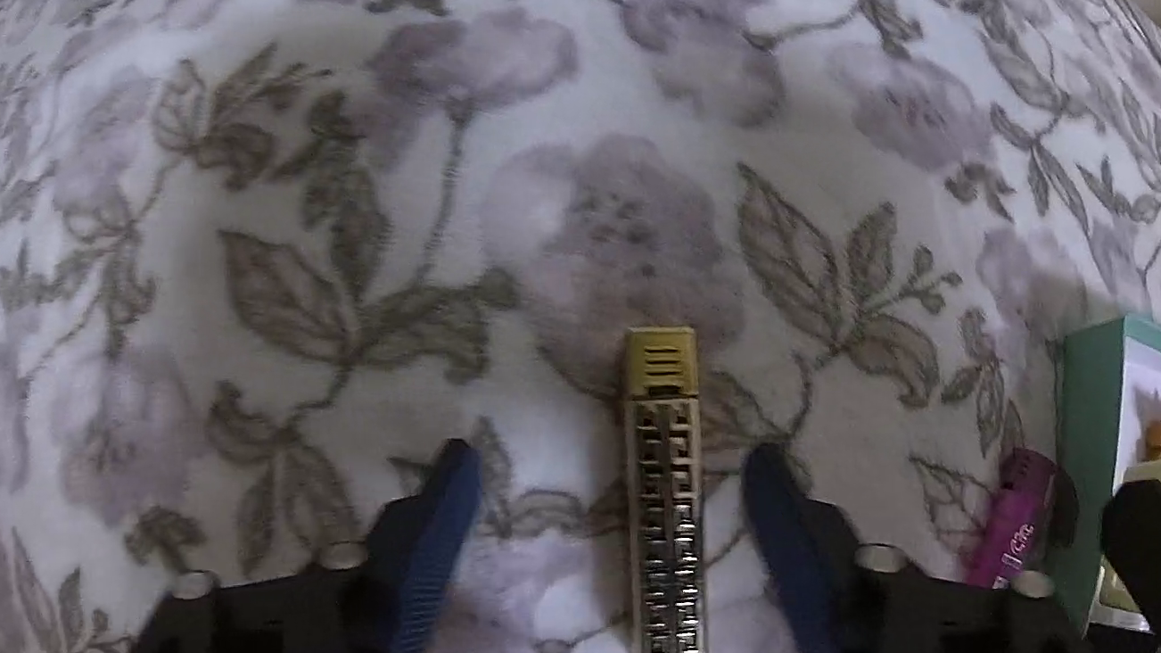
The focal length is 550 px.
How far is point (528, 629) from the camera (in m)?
0.115
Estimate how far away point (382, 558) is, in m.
0.074
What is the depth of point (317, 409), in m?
0.124
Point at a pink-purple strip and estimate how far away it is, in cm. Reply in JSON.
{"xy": [1016, 521], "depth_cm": 12.2}
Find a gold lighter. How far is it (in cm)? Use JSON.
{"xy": [669, 508], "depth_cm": 10.8}
